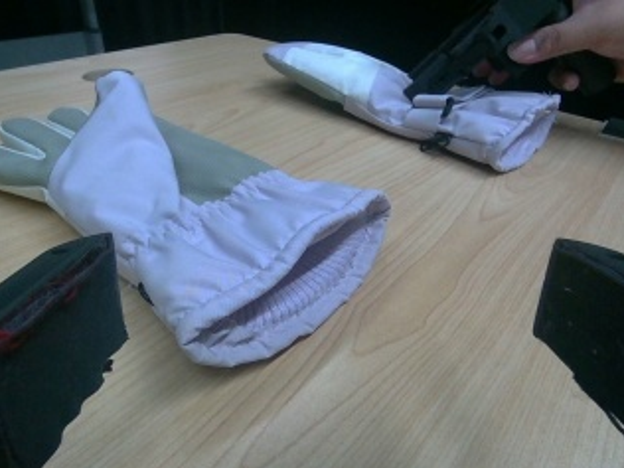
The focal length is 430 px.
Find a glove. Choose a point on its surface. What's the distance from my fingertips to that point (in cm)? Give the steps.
Where the fingertips would meet: pixel (325, 265), depth: about 11.4 cm
Glove: pixel (480, 123), depth: about 29.1 cm
Forward = object depth - fingertip depth = 29.1 - 11.4 = 17.7 cm
Right of the fingertips: about 12.2 cm
Down from the fingertips: about -8.5 cm
Total distance = sqrt(forward^2 + right^2 + down^2) = sqrt(17.7^2 + 12.2^2 + (-8.5)^2) = 23.1 cm
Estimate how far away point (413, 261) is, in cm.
21.0
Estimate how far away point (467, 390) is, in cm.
15.1
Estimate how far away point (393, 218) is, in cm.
24.1
